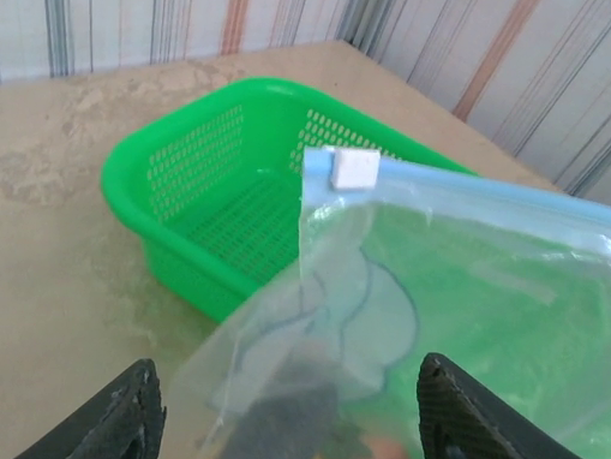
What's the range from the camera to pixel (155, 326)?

34.7 cm

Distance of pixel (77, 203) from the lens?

40.5 cm

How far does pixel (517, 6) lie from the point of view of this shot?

71.3 cm

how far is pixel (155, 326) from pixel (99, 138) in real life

23.3 cm

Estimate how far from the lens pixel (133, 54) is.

61.4 cm

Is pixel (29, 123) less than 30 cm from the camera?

no

